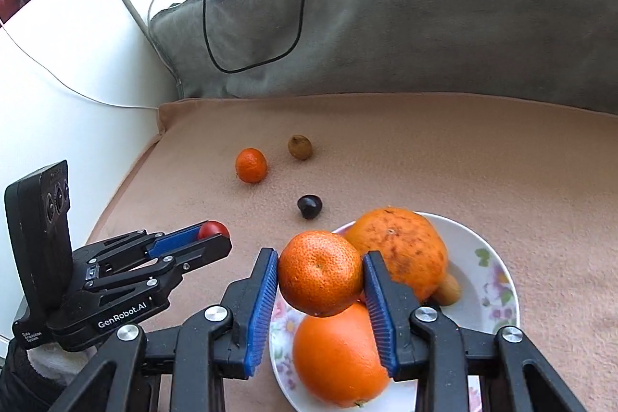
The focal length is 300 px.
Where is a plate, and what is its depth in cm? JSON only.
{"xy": [498, 267], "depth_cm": 17.4}
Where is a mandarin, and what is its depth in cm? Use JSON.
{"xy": [321, 273], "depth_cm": 10.9}
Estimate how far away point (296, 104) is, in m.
0.419
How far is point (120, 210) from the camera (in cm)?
42.6
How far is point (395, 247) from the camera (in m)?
0.173
